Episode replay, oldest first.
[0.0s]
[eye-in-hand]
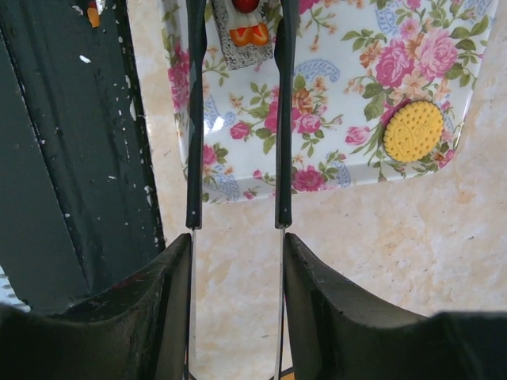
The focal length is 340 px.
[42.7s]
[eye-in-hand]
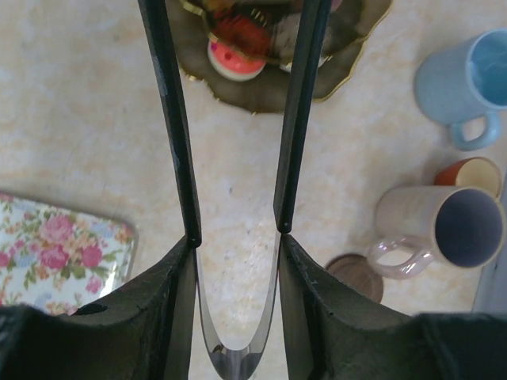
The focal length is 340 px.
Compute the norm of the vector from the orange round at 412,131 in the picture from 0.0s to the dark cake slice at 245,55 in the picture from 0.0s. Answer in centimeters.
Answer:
15.1 cm
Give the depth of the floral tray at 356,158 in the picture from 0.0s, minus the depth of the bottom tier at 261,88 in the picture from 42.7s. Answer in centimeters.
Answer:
-13.2 cm
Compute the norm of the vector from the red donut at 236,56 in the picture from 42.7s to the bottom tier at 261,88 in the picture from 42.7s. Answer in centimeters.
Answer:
4.6 cm
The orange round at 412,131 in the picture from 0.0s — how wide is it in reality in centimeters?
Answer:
4.9 cm
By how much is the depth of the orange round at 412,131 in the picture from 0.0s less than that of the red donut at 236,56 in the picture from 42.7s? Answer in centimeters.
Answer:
11.9 cm
